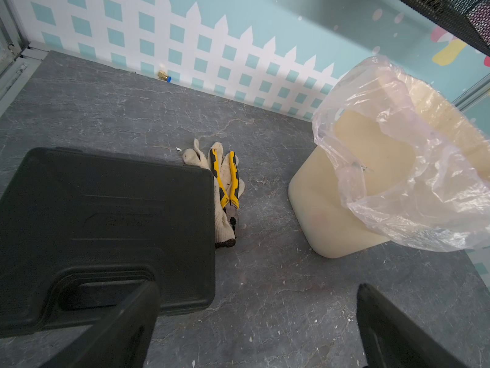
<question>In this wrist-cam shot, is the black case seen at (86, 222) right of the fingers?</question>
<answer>no</answer>
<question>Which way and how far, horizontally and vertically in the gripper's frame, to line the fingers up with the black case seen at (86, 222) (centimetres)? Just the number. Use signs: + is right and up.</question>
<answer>(-19.0, -5.7)</answer>
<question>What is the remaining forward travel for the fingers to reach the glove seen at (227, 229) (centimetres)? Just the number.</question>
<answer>19.6</answer>
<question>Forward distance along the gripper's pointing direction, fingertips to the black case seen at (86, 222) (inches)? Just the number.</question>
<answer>4.8</answer>
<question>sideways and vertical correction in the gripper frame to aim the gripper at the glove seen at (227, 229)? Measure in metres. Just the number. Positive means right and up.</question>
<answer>(-0.045, -0.127)</answer>
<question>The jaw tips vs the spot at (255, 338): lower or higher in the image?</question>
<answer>higher</answer>
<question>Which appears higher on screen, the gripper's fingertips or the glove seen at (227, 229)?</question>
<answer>the glove seen at (227, 229)</answer>
